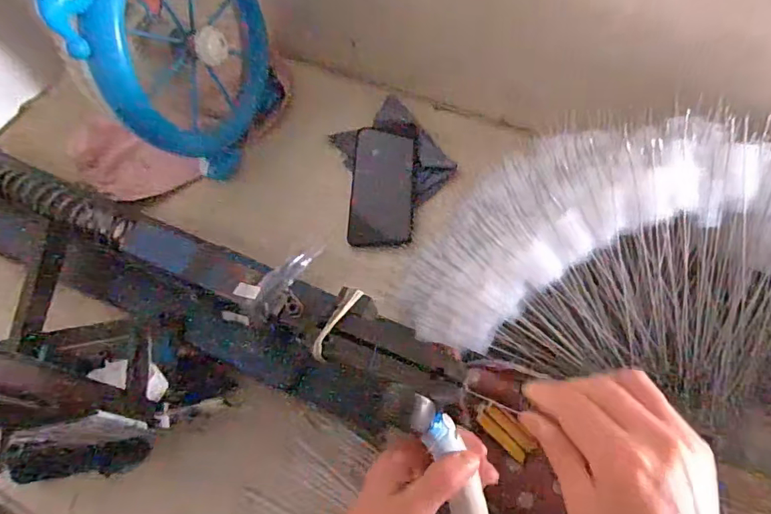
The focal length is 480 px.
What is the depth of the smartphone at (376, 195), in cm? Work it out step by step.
Edges: (386, 129), (377, 248)
Actual size parallel to the image plane: about 14.2 cm
Size in pixels = sqrt((386 - 377)^2 + (248 - 129)^2) = 119 px
Distance = focal length * actual size / size in pixels = 480 * 14.2 / 119 = 57.3 cm
